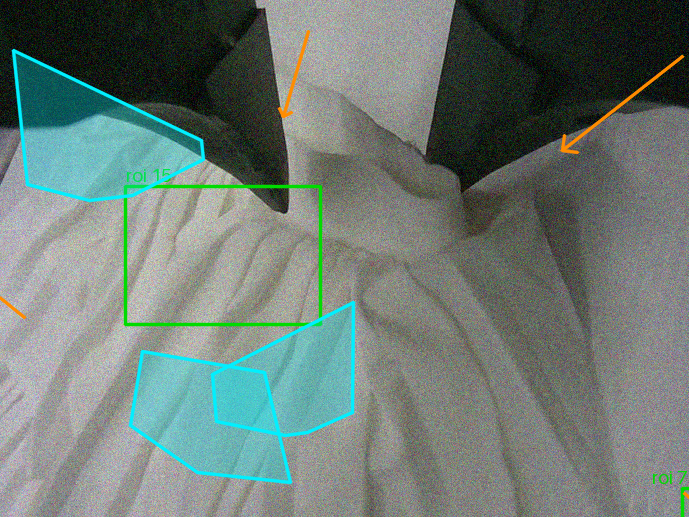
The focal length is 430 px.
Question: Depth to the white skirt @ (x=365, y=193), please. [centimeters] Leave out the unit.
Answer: 14.4

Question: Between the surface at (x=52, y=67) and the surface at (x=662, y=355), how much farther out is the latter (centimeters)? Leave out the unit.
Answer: 8.0

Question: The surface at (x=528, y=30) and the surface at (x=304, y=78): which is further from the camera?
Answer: surface at (x=304, y=78)

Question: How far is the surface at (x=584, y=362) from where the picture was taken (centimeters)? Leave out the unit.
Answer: 12.0

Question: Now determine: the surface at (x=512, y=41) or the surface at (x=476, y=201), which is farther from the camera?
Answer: surface at (x=476, y=201)

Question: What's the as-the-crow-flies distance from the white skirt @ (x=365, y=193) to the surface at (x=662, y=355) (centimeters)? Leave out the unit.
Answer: 9.7

